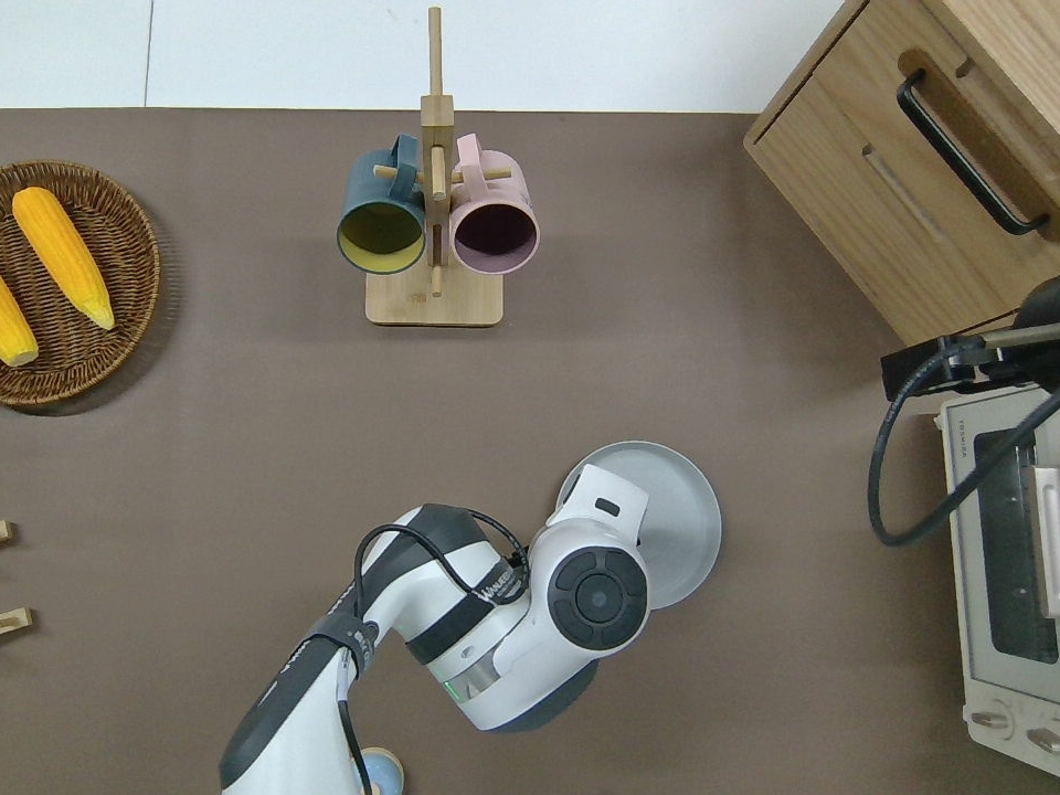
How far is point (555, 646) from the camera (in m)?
0.516
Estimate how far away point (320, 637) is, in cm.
49.0
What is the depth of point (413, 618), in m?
0.554
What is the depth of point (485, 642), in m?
0.544
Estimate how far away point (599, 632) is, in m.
0.508
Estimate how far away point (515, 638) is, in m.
0.533
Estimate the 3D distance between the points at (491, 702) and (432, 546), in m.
0.117
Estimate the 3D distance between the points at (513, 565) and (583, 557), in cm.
26.3
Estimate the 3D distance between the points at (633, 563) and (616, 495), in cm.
14.2
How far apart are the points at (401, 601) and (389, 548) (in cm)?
3.9
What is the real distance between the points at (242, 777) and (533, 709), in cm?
20.9
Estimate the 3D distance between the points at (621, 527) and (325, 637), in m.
0.282
